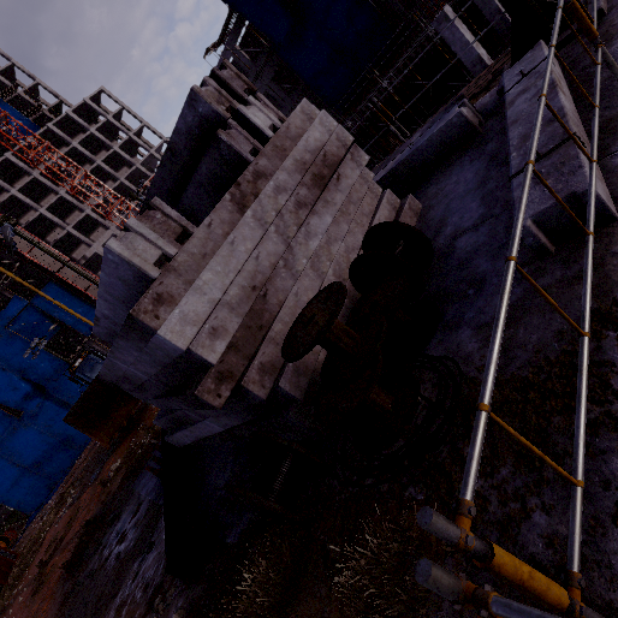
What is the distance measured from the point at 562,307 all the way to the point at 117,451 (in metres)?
18.6

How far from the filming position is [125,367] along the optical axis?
5.19 meters

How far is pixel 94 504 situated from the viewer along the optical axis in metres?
14.2

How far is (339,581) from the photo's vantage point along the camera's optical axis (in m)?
2.63

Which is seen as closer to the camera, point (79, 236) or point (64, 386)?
point (64, 386)

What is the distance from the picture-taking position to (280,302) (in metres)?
4.31

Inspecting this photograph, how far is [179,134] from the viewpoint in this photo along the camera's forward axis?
5.02 meters

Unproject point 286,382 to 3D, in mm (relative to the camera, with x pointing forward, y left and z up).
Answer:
(3858, 221, -744)

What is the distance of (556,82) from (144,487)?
36.6ft

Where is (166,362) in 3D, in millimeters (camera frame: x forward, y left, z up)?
(4187, 1537, -581)

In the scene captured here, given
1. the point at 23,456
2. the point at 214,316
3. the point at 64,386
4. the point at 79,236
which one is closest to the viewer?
the point at 214,316

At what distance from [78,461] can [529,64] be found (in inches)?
1919

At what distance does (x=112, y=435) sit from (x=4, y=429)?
38.2m

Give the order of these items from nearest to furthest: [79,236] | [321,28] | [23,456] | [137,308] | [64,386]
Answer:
[137,308], [321,28], [23,456], [64,386], [79,236]

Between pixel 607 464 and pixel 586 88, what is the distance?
4.37 metres

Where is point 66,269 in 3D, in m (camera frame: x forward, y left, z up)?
(52.24, 32.33, 5.19)

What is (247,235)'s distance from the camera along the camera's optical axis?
4.29m

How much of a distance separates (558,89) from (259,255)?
3589mm

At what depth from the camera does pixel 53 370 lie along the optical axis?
49.1 metres

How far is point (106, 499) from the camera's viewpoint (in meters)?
12.8

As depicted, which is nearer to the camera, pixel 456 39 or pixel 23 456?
pixel 456 39

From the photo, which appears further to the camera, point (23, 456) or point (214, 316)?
point (23, 456)

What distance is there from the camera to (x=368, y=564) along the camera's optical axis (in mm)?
2629
